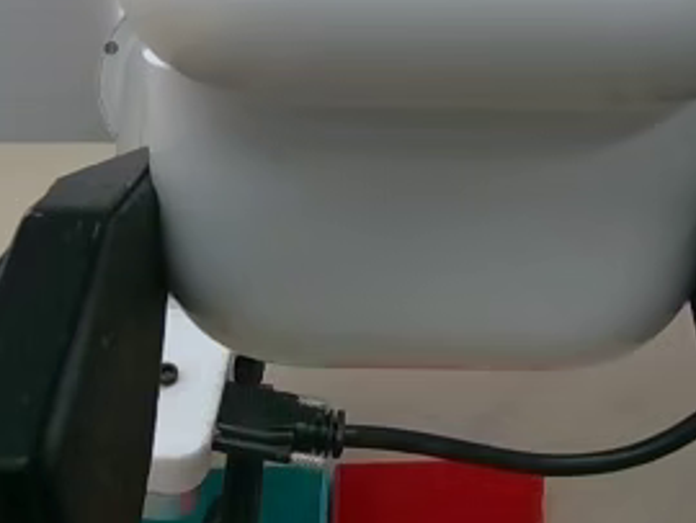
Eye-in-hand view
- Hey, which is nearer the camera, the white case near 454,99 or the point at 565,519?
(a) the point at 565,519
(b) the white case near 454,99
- b
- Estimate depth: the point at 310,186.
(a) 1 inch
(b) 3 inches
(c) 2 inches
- b
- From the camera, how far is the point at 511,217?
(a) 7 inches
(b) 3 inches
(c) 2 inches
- b
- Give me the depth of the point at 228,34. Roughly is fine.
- 3 inches.
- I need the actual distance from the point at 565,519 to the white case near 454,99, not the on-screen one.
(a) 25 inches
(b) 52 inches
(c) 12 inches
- c
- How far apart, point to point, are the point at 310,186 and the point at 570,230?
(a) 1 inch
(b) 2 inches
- a
